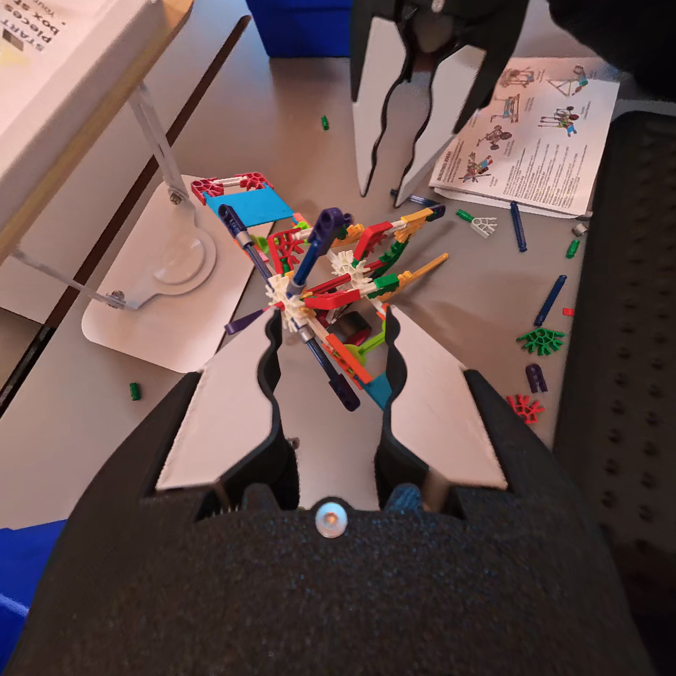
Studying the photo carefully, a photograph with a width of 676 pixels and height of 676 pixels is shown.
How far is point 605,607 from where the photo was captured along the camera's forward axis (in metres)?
0.044

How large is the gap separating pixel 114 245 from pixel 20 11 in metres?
0.226

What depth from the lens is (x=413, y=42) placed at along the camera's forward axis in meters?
0.190

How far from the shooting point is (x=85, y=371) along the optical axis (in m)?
0.299

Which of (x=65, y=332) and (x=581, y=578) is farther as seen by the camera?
(x=65, y=332)

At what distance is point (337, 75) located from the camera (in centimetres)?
37.9

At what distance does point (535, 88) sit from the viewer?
310mm

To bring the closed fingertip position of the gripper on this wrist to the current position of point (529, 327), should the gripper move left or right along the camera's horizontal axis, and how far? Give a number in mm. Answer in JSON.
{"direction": "right", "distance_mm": 172}

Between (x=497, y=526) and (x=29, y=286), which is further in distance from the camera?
(x=29, y=286)

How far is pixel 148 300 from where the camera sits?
0.308 m

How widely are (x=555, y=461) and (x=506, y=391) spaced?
20.2cm

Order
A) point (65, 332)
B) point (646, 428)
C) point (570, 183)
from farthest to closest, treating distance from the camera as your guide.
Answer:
point (65, 332), point (570, 183), point (646, 428)

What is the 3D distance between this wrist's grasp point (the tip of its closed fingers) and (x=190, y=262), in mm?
235

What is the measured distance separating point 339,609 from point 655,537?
27.0 centimetres

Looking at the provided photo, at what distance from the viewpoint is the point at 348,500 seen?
0.767 ft

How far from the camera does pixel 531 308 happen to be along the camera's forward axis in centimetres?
26.0

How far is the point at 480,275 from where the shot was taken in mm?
275

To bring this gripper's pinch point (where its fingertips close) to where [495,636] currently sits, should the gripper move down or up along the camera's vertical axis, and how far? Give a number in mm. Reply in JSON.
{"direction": "down", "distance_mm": 56}

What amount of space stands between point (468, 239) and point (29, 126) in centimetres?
32.0

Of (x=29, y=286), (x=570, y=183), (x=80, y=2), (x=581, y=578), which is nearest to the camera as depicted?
(x=581, y=578)

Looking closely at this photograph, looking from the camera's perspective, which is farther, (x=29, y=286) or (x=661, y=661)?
(x=29, y=286)

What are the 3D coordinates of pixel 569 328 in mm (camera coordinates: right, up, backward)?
(205, 8, -251)

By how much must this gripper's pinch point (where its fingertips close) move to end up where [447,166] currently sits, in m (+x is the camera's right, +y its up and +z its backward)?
(0.116, 0.167, -0.150)

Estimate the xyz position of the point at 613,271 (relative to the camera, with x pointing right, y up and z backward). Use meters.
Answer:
(0.233, 0.056, -0.240)

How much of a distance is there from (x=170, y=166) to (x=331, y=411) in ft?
0.939

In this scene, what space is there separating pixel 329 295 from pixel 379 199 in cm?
20.5

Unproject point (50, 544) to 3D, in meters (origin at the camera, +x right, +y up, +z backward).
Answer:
(-0.209, -0.150, -0.206)
